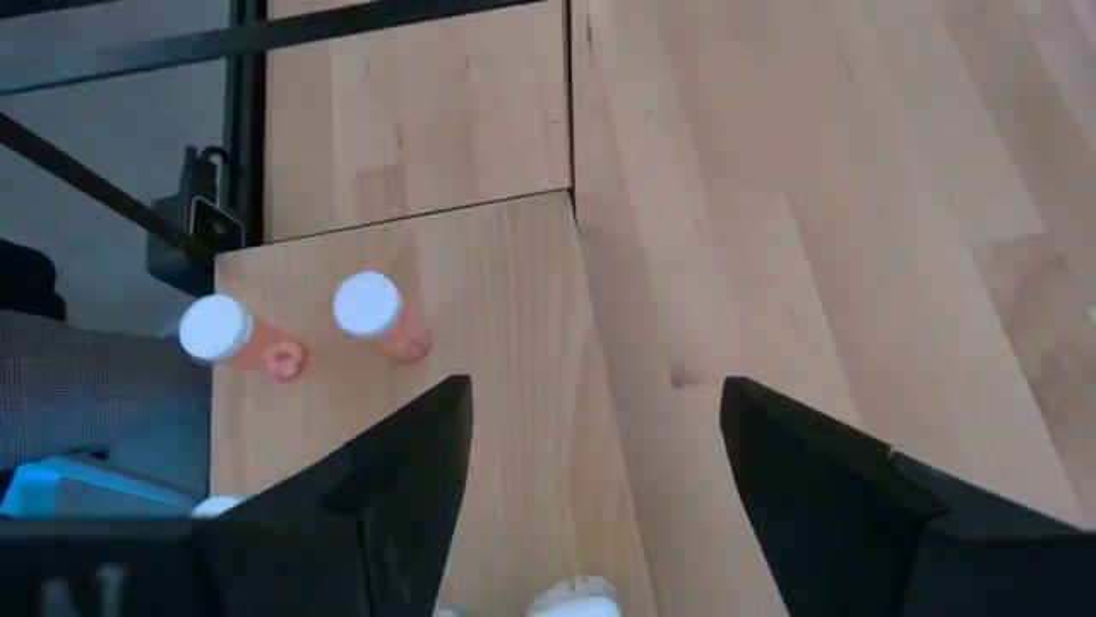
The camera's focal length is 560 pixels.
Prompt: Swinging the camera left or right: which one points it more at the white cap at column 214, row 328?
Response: left

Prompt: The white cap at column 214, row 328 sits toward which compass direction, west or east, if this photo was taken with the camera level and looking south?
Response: east

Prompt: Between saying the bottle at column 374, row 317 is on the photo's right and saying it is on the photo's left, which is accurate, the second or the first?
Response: the second

